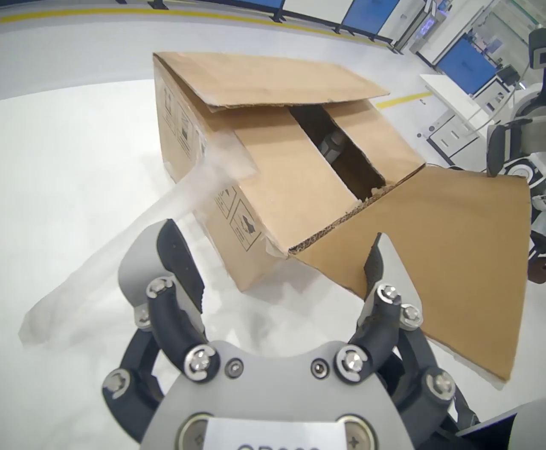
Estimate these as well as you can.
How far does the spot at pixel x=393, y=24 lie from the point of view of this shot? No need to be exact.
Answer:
Roughly 315 cm.
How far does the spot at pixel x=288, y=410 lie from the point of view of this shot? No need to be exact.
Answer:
Roughly 5 cm.
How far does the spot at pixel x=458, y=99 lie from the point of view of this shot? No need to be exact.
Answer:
Roughly 126 cm.
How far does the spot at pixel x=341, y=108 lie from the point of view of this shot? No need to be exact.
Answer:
Roughly 30 cm.
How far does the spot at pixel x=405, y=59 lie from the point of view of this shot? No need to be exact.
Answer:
Roughly 356 cm.
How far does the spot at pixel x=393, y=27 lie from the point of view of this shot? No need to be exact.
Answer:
Roughly 320 cm.
